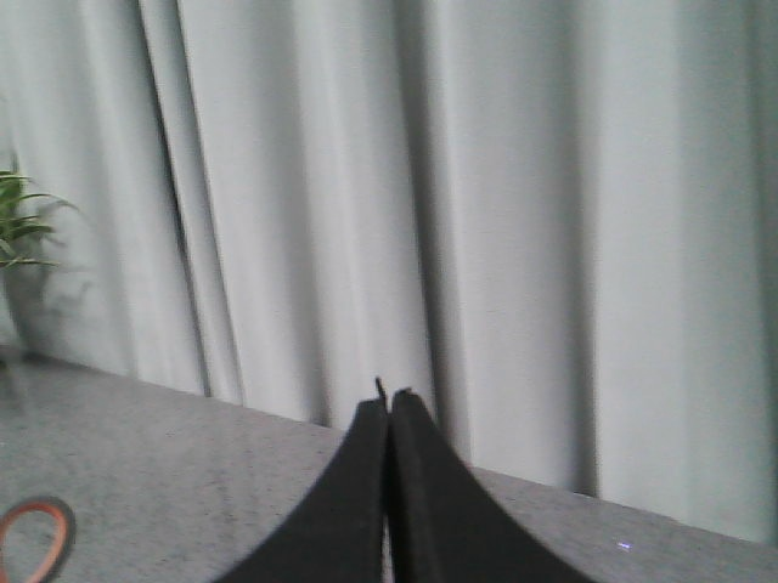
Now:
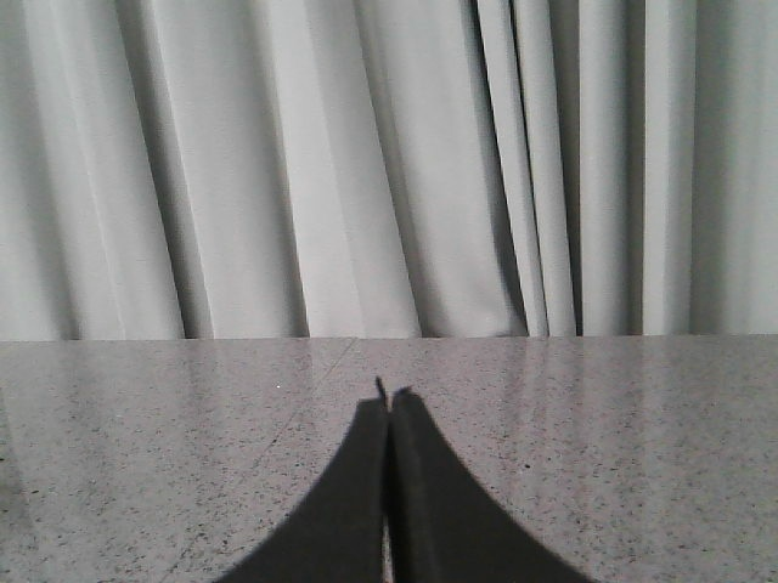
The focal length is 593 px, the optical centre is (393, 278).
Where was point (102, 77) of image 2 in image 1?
[369, 147]
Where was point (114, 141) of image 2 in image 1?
[377, 222]
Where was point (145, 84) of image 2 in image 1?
[416, 151]
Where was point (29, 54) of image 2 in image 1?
[294, 110]
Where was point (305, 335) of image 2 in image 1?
[592, 483]
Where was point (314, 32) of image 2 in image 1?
[667, 93]
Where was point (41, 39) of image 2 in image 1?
[307, 96]
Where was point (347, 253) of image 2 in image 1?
[674, 402]
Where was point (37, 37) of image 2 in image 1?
[302, 93]
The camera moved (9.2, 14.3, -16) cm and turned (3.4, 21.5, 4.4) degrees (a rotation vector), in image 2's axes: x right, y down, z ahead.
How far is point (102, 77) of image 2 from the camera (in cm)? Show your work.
Same point in image 1: (369, 147)
Lens distortion: small
With the camera's turn undone = (369, 147) rotated by (-3.4, -21.5, -4.4) degrees = (123, 185)
Disparity in y = 185 - 77 = 108 px
Pixels from centre = 185 - 278 = -93 px
Depth = (focal length * move down - pixels from centre * move ahead) / disparity = (593 * 14.3 - (-93) * (-16)) / 108 = (8479.9 - 1488) / 108 = 6991.9 / 108 = 64.7 cm
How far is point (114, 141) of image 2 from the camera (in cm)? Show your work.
Same point in image 1: (377, 222)
Lens distortion: small
With the camera's turn undone = (377, 222) rotated by (-3.4, -21.5, -4.4) degrees = (138, 265)
Disparity in y = 265 - 141 = 124 px
Pixels from centre = 265 - 278 = -13 px
Depth = (focal length * move down - pixels from centre * move ahead) / disparity = (593 * 14.3 - (-13) * (-16)) / 124 = (8479.9 - 208) / 124 = 8271.9 / 124 = 66.7 cm
